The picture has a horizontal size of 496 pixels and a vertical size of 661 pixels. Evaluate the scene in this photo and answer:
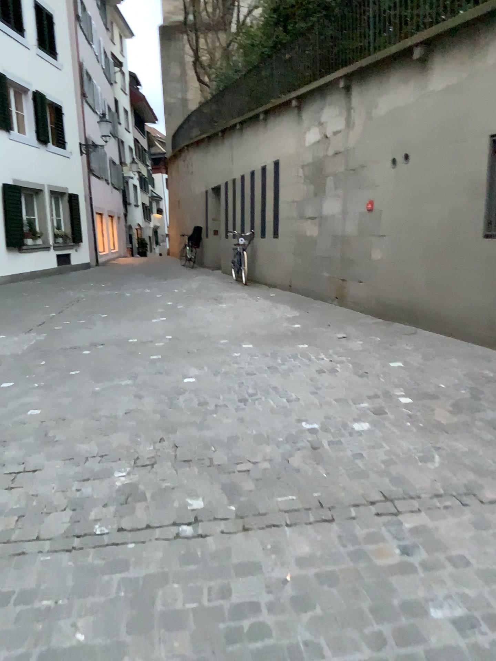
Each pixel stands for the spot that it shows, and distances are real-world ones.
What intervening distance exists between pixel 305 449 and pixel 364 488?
1.77ft

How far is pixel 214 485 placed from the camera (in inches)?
106

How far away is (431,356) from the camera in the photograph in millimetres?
4918

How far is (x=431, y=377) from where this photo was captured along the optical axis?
4277 mm

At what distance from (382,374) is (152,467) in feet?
7.26

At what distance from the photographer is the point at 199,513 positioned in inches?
95.4

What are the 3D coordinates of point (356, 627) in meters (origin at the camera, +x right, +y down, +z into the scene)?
(0.34, 0.94, 1.68)

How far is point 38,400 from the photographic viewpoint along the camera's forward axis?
4.20 m

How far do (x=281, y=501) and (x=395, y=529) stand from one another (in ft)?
1.74

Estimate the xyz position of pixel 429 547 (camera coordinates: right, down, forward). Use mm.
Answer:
(688, 848, 2066)

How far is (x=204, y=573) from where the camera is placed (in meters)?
2.00

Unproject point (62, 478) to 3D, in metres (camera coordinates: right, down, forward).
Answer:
(-0.97, 0.81, 2.87)

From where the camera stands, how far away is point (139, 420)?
3.65m

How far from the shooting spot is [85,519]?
244 centimetres

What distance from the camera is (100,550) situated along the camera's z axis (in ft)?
7.17

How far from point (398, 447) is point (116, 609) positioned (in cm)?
175

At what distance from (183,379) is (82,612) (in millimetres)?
2778

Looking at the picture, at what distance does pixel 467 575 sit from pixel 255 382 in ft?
8.59
